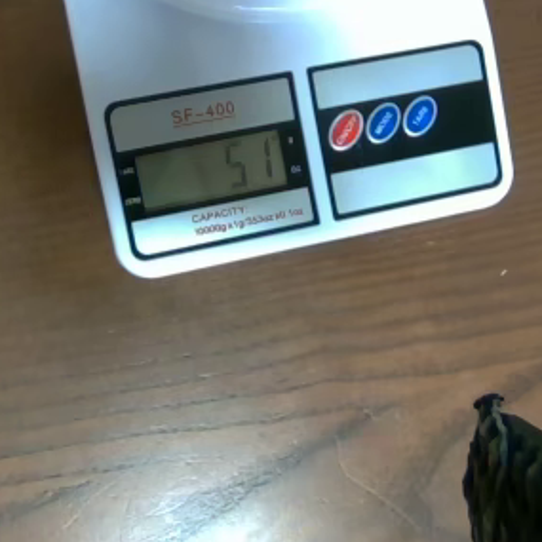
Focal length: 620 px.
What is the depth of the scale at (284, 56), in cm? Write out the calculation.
True size ~ 15.0 cm
Opposite edges: (83, 86), (484, 8)
Apparent size = sqrt((484 - 83)**2 + (86 - 8)**2) = 409 px
Distance from the camera = focal length * true size / apparent size = 620 * 15.0 / 409 = 22.7 cm
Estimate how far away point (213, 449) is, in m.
0.226
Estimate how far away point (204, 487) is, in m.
0.225
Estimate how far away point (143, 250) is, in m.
0.214
